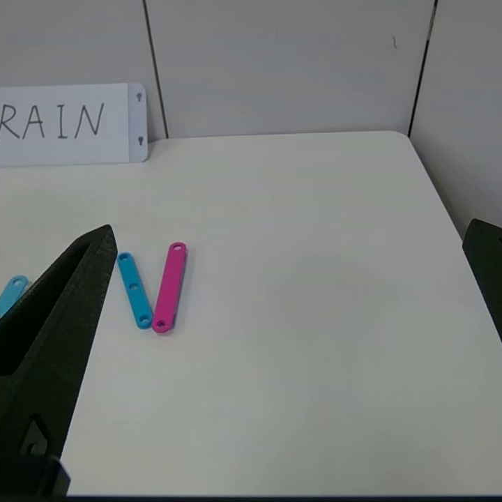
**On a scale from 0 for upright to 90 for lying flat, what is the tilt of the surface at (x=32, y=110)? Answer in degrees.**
Approx. 35°.

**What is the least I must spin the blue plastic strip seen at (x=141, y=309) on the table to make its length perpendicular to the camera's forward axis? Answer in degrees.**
Approx. 66°.

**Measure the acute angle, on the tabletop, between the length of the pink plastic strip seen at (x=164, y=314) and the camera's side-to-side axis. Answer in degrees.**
Approx. 89°.

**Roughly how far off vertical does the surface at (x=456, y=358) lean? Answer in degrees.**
Approx. 90°.

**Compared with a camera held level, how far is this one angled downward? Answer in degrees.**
Approx. 42°.

